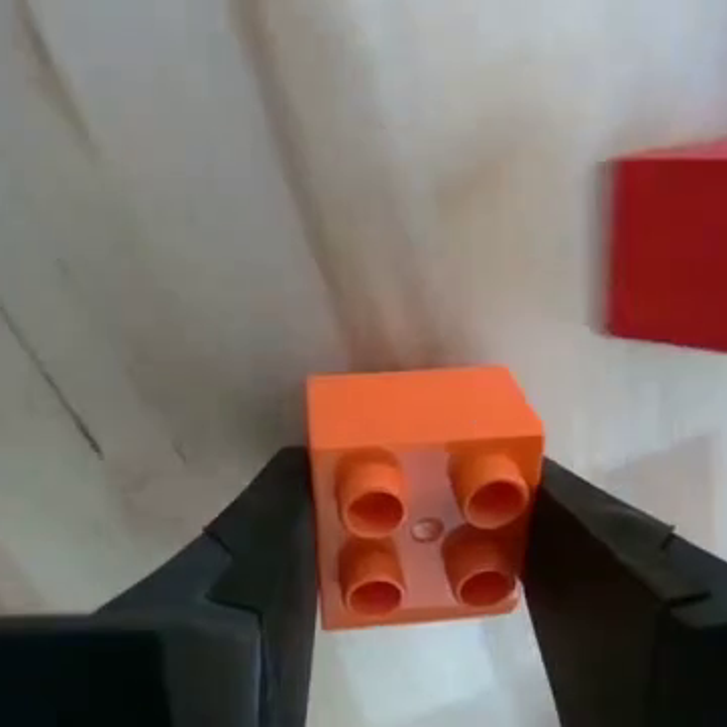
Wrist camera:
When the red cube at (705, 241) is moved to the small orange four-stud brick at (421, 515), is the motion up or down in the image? down
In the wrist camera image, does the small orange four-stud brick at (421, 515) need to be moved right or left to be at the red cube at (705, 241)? right
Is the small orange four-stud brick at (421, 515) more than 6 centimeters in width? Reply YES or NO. NO
